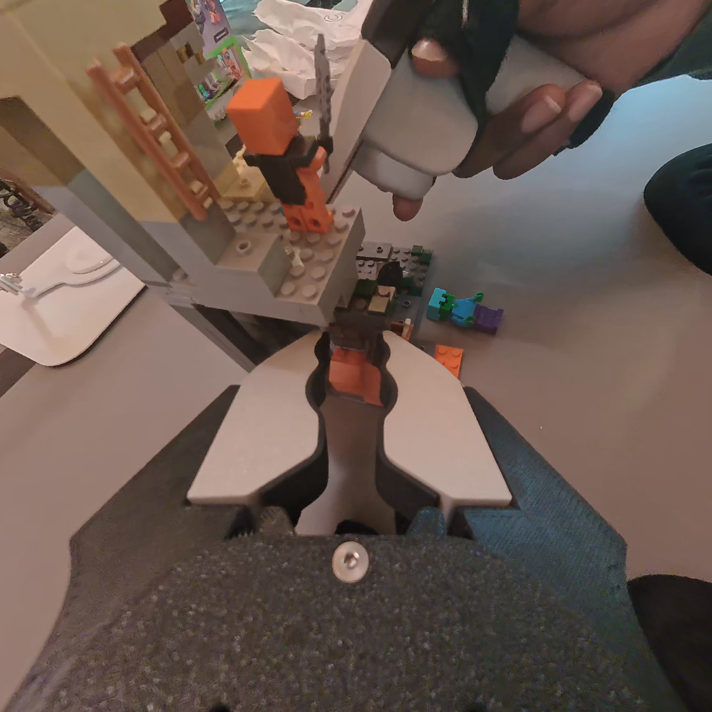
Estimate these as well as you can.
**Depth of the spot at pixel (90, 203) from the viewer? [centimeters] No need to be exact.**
About 9 cm.

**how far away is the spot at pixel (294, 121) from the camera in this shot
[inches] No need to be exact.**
Around 3 in.

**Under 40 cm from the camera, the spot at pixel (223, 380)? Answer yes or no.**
yes

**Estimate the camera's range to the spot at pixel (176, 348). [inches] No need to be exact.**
Approximately 9 in.

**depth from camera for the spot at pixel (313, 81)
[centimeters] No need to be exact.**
Looks like 37 cm.

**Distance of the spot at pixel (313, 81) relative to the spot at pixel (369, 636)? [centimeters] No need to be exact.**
Roughly 50 cm in a straight line.

